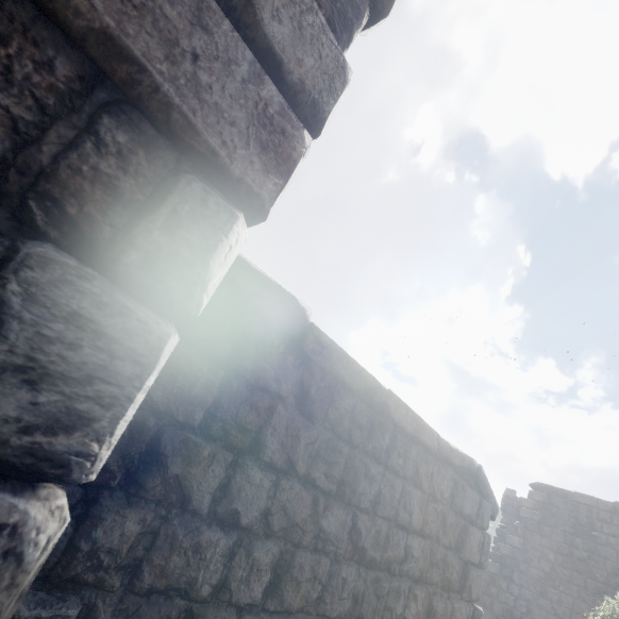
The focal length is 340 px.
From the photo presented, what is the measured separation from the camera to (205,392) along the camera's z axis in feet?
6.77

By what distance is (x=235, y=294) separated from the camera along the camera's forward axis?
2.25 metres

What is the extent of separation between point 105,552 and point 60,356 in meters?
1.58

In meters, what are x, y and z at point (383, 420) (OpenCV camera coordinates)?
(0.72, 1.09, 3.28)

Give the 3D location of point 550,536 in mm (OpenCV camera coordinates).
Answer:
(9830, 9284, 13470)

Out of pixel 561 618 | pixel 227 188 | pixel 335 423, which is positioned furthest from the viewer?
pixel 561 618

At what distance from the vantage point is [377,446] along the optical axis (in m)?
3.19

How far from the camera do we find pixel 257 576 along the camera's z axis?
2.22 meters

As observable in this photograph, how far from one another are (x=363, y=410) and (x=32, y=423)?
108 inches

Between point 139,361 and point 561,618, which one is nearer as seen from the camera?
point 139,361

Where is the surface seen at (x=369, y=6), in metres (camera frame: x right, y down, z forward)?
(0.26, -1.33, 1.54)

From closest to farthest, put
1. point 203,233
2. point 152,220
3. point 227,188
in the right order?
point 152,220 < point 203,233 < point 227,188

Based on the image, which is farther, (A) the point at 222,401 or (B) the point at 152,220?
(A) the point at 222,401

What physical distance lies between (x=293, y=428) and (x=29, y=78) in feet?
7.53

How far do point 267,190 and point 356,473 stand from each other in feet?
8.91

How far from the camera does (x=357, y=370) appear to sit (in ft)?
9.84

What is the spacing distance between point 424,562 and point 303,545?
2.02 m

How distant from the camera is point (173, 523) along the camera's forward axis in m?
1.88

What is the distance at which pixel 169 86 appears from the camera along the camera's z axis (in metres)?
0.82

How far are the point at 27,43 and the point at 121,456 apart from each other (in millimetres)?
1698

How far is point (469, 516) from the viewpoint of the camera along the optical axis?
441cm

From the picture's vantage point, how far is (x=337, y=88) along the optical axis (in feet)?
4.11
